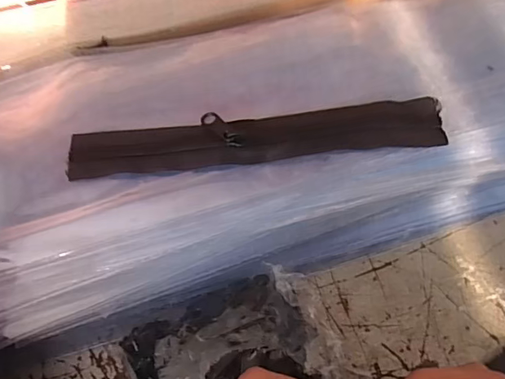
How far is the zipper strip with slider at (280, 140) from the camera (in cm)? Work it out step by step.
Endpoints: (67, 154), (441, 118)
Real size ≈ 21.0 cm
Apparent size = sqrt((441 - 67)^2 + (154 - 118)^2) = 376 px
Focal length ≈ 450 px
Distance from the camera = focal length * real size / apparent size = 450 * 21.0 / 376 = 25.1 cm
